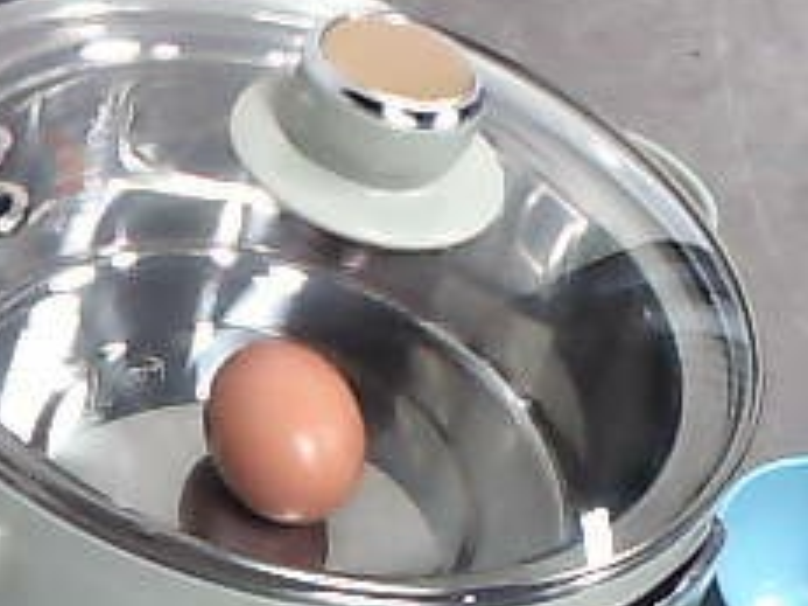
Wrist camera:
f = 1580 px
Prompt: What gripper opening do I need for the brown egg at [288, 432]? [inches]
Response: My estimate is 1.7 inches.

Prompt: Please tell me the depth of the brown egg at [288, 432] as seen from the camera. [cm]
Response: Its depth is about 43.2 centimeters.

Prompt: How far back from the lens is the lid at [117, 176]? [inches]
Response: The lid at [117, 176] sits about 18.0 inches away.

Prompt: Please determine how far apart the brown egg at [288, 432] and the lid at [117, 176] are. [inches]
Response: roughly 3.7 inches

